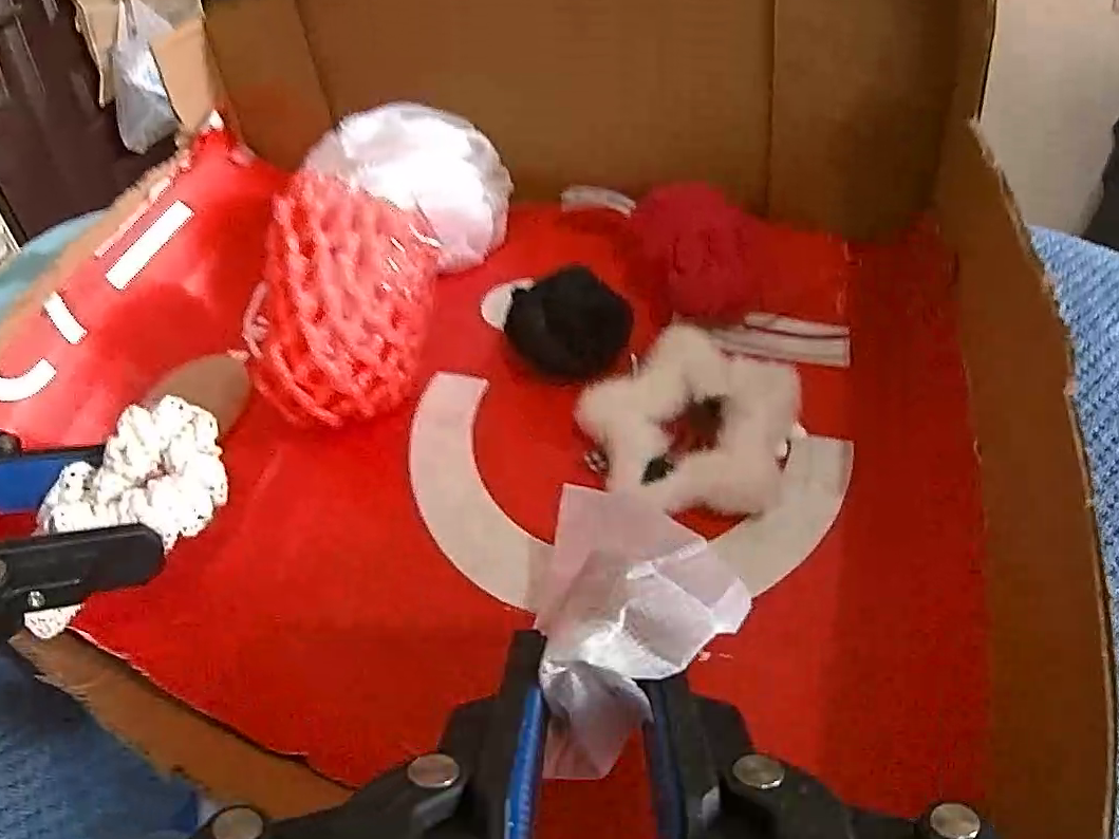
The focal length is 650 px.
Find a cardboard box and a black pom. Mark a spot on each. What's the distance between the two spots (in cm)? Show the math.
Cardboard box: at (802, 63), depth ≈ 19.6 cm
Black pom: at (567, 325), depth ≈ 19.5 cm
Offset across the image ≈ 13.9 cm
Depth offset = 19.6 - 19.5 = 0.1 cm
Distance = √(offset across the image² + depth offset²) = √(13.9² + 0.1²) = 13.9 cm
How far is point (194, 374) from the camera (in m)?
0.224
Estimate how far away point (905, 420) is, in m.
0.179
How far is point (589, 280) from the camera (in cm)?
19.7
